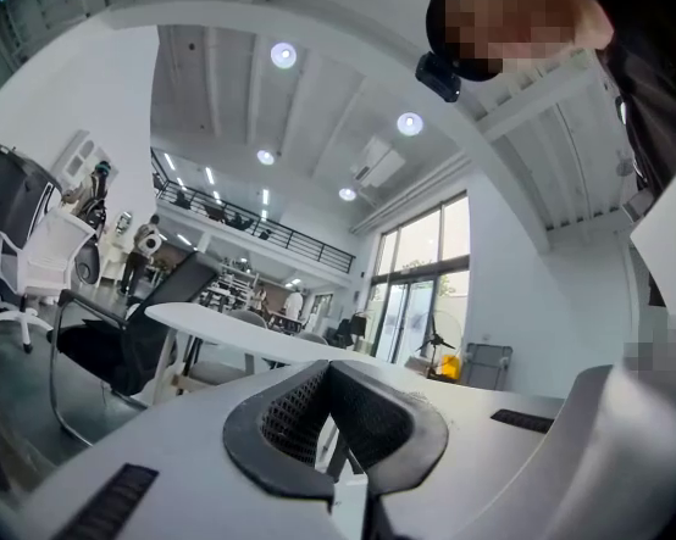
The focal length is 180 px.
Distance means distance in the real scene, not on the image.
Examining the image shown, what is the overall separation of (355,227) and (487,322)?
515.0cm

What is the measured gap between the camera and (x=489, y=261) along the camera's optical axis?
2.493m

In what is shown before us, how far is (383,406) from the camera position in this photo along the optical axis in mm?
71

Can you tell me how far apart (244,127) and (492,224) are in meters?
6.914

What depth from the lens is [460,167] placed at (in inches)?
133.91

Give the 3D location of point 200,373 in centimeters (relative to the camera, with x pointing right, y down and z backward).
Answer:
(-64.1, 49.6, -66.7)

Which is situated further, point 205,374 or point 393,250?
point 393,250

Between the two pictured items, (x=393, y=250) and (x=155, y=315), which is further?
(x=393, y=250)

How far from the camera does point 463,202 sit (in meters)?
3.655

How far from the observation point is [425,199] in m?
4.513

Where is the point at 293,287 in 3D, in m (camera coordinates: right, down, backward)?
(-1.538, 0.596, -6.229)

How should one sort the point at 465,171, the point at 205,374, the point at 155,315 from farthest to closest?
the point at 465,171, the point at 205,374, the point at 155,315

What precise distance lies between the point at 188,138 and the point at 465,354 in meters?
9.017

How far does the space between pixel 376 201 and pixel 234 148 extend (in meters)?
5.058

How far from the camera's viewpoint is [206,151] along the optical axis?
4581 mm

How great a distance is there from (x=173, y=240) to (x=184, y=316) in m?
6.707

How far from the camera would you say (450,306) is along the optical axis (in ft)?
10.341

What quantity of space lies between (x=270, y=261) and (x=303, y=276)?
122.2 centimetres

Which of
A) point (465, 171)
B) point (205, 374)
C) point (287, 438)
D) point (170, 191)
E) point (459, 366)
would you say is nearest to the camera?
point (287, 438)

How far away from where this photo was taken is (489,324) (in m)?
2.152

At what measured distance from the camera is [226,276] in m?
4.827

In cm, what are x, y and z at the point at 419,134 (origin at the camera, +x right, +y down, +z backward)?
(198.5, -322.6, -366.9)
